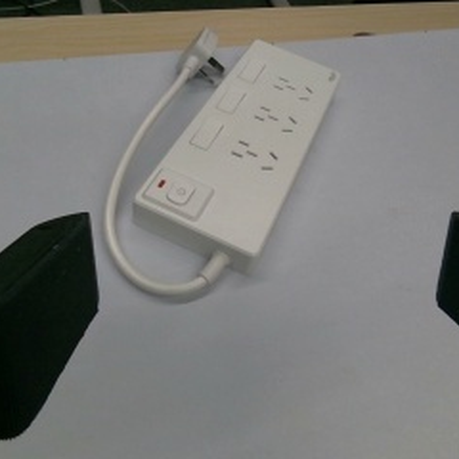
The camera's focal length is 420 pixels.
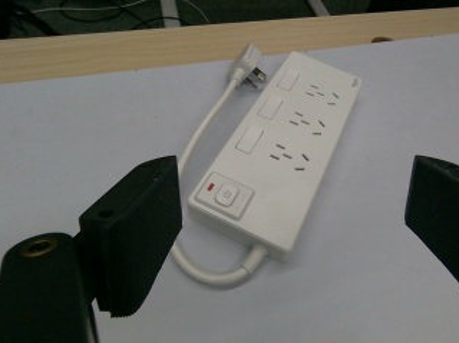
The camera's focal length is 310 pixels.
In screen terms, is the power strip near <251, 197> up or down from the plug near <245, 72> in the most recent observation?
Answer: Down
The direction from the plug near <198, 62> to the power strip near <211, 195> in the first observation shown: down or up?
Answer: Down
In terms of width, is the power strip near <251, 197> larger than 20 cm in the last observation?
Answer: No
